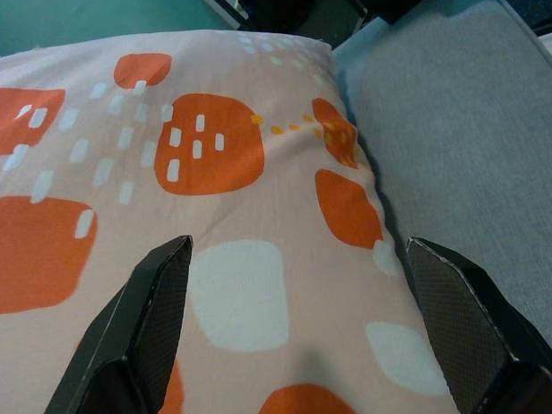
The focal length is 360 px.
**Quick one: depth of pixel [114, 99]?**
0.243m or so.

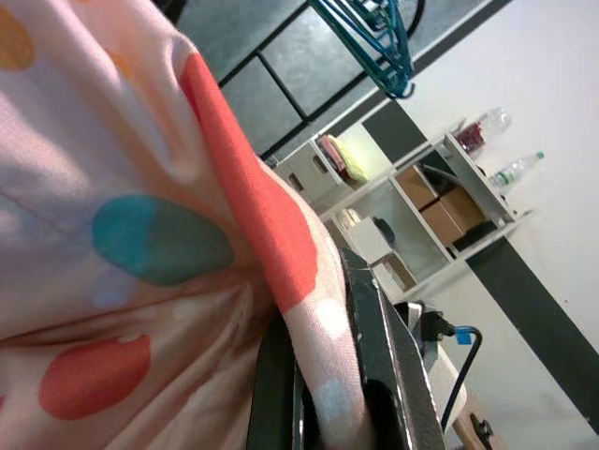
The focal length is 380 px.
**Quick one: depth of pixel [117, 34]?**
0.073m or so.

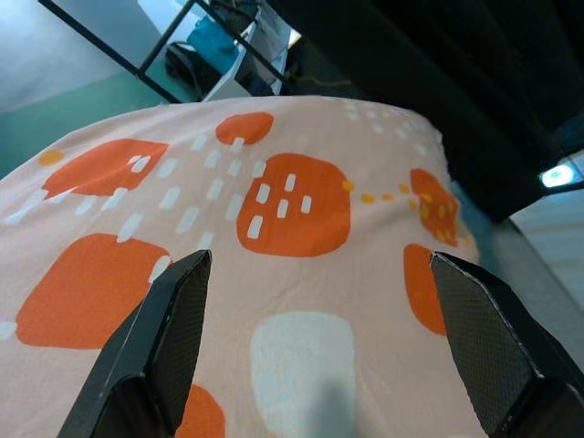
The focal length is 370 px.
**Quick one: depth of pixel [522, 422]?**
0.071m or so.

